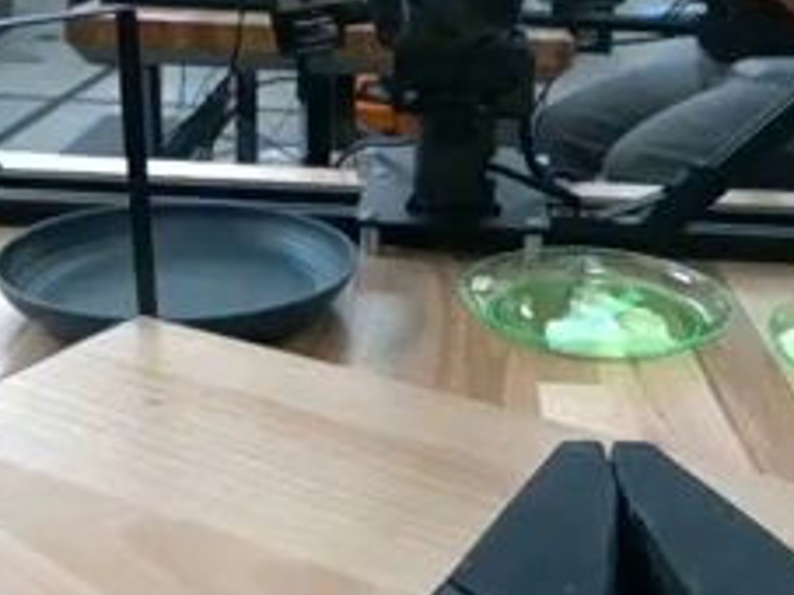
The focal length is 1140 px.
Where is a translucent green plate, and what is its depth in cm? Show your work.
Position in the image: (589, 302)
Edge pixels: (466, 304), (732, 304)
Span in the image = 732 - 466 = 266 px
Real span: about 16.8 cm
Depth = focal length * real span / span in the image = 1140 * 16.8 / 266 = 72.0 cm
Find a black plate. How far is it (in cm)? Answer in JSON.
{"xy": [253, 267], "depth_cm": 70.9}
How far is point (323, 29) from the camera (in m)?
0.61
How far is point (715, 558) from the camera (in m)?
0.08
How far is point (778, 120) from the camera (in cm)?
80.7
